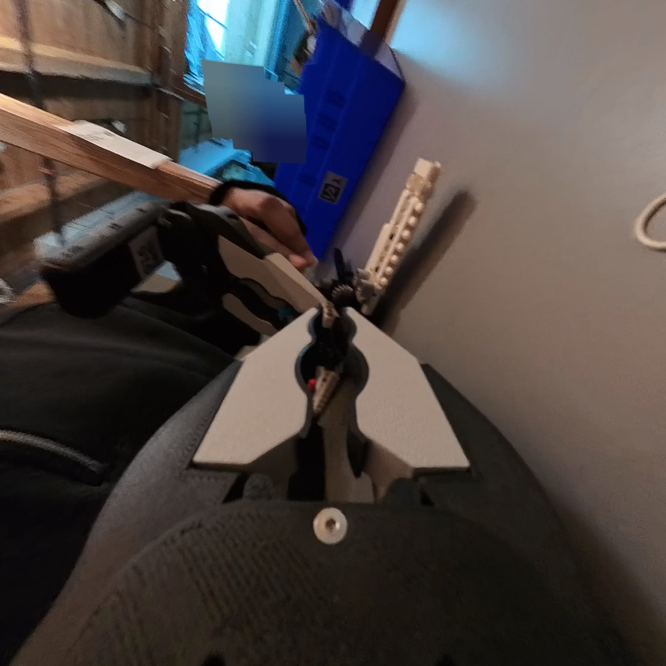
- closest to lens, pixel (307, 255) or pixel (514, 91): Pixel (514, 91).
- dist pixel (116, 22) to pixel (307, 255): 5.988 m.
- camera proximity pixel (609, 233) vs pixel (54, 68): Pixel (609, 233).
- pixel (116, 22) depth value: 3.661 m.
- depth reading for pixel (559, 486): 0.078 m.
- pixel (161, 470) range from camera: 0.062 m.
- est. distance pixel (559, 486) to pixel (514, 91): 0.173 m.
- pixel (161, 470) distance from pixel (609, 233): 0.135 m.
